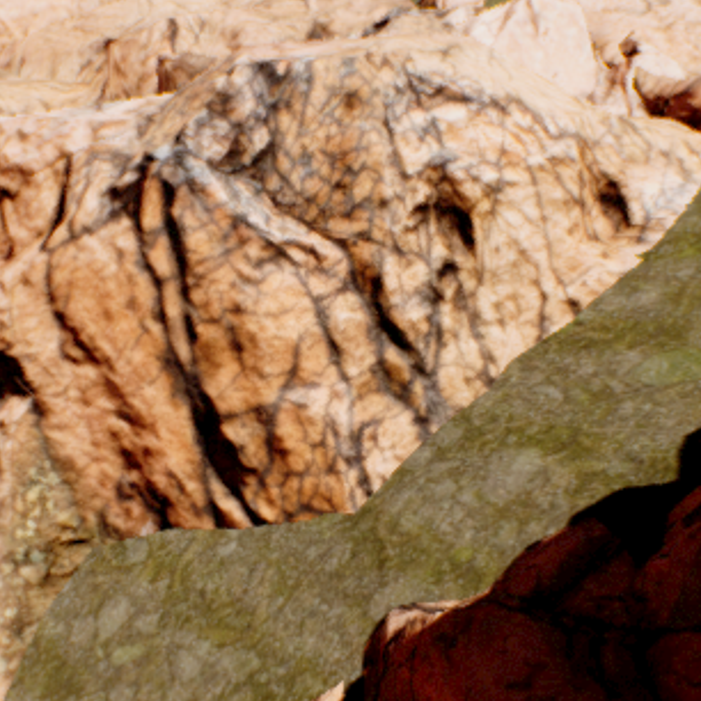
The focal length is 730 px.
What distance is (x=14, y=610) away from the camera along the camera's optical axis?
15.6 meters

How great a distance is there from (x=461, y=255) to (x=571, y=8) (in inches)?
412

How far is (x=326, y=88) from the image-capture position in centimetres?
1563

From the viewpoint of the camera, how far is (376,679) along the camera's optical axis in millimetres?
10951

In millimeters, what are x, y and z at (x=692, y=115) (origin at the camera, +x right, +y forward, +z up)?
(8748, 19587, 5923)

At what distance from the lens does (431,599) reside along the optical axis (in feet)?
38.7

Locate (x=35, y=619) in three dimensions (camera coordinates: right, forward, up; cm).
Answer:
(-711, 1591, -610)

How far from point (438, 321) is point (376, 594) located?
565 cm

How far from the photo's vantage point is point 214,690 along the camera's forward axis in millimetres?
12283

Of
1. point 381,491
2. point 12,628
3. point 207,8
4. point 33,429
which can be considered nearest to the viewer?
point 381,491

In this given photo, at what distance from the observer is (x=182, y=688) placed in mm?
12645

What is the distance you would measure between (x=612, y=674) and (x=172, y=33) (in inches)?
1122

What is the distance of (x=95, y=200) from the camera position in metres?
16.1

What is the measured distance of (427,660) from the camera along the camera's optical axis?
9.61 m

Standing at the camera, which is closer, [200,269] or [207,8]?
[200,269]

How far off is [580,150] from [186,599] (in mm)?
12754

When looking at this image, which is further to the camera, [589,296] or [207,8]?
[207,8]

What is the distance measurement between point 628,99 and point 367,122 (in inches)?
381

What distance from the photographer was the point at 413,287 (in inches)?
579

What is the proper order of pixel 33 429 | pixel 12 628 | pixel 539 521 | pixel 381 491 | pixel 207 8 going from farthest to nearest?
pixel 207 8 → pixel 33 429 → pixel 12 628 → pixel 381 491 → pixel 539 521

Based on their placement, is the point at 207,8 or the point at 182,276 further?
the point at 207,8

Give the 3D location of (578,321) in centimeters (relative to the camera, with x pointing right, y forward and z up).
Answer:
(486, 1592, 55)

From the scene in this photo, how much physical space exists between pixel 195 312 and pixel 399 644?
7.98 m
